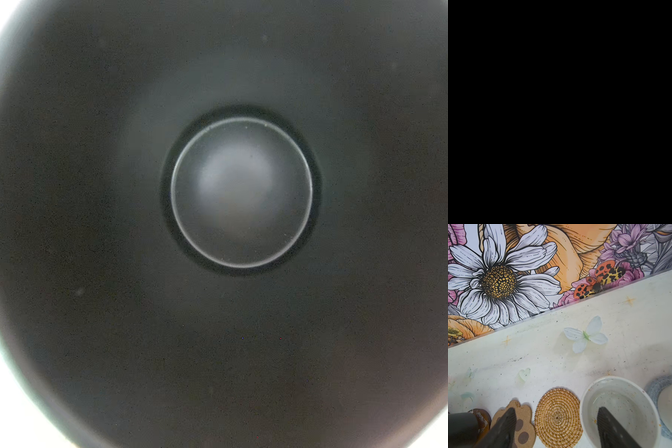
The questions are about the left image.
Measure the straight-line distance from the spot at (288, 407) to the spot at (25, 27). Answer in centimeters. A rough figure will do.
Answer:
11
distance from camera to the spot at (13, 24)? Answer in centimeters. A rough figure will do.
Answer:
6
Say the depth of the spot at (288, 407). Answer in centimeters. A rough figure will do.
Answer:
8
